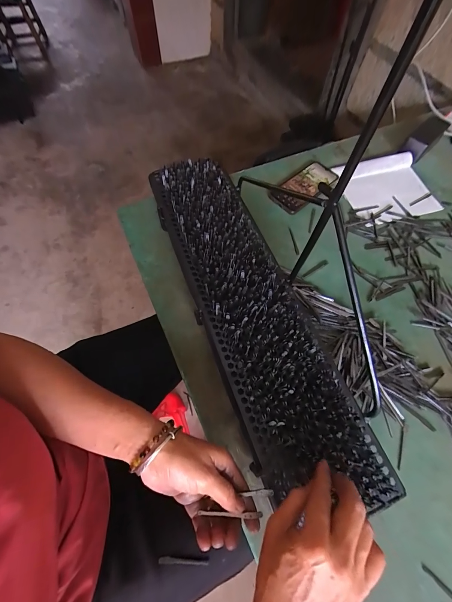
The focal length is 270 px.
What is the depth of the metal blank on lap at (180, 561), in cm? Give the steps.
Edges: (158, 560), (209, 561)
Physical size ~ 6.5 cm
Apparent size = sqrt((209 - 158)**2 + (561 - 560)**2) = 51 px
Depth = focal length * physical size / apparent size = 270 * 6.5 / 51 = 34.4 cm
